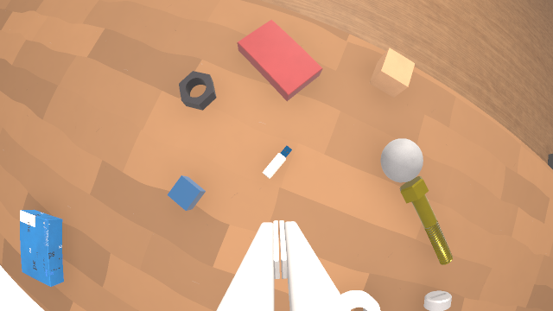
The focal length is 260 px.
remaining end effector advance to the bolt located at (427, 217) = 13 cm
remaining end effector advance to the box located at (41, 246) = 8 cm
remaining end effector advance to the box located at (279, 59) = 18 cm
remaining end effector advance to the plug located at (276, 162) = 15 cm
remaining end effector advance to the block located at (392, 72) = 17 cm
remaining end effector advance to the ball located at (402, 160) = 12 cm
